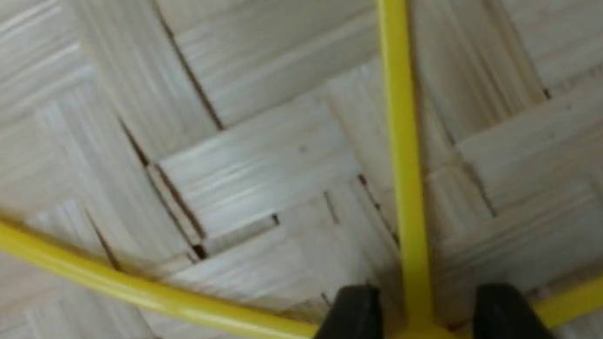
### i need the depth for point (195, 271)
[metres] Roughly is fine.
~0.13 metres.

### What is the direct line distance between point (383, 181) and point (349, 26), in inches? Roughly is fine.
~1 inch.

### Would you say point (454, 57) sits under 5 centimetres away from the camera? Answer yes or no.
No.

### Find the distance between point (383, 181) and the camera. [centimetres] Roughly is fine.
~12 centimetres.

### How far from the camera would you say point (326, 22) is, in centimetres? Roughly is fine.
~12 centimetres.

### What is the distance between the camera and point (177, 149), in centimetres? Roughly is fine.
~13 centimetres.

